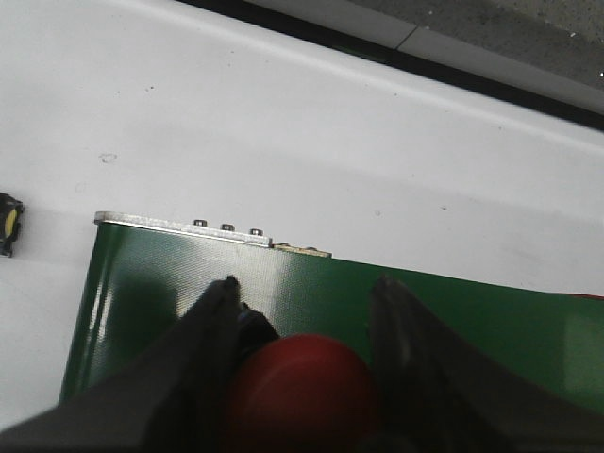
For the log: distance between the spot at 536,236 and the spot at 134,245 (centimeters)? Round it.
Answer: 30 cm
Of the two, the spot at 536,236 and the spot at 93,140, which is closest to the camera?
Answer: The spot at 93,140
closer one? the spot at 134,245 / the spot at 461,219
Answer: The spot at 134,245
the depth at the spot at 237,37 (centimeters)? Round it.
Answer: 32 cm
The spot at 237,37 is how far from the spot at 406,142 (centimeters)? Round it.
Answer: 14 cm
